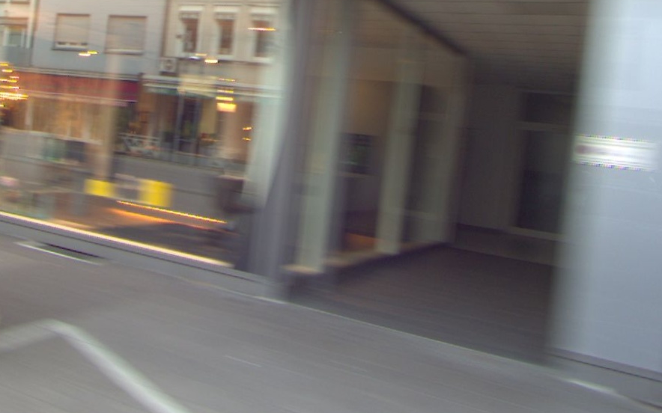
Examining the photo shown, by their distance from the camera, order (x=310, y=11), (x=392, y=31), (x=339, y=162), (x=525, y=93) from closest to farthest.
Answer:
(x=310, y=11), (x=339, y=162), (x=392, y=31), (x=525, y=93)

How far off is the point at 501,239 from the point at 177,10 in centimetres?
862

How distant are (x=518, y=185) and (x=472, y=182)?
946 millimetres

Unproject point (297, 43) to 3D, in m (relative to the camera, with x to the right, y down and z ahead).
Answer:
(-0.30, -1.39, 6.52)

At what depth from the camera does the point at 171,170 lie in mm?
10302

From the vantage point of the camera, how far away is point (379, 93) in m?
16.0

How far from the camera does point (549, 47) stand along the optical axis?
34.4 ft

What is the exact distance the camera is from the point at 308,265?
7.48 metres

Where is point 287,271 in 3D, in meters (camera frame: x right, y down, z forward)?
(-0.41, 0.56, 6.73)

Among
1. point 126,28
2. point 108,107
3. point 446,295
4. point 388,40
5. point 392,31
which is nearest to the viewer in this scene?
point 446,295

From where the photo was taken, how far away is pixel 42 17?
1236 cm

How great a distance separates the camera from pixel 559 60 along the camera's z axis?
37.9ft

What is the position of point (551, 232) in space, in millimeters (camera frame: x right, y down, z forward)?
(4397, 474, 16076)

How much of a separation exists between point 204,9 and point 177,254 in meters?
3.71

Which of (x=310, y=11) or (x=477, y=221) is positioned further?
(x=477, y=221)

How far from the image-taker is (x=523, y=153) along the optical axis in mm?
16211

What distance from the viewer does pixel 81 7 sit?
10.7 metres

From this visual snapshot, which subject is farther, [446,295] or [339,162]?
[446,295]

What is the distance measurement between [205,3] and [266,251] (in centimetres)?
429

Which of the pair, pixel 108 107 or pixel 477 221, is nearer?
pixel 108 107

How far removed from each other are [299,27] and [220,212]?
11.0 feet

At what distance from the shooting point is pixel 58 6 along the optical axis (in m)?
10.8

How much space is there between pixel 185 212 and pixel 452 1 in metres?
4.57
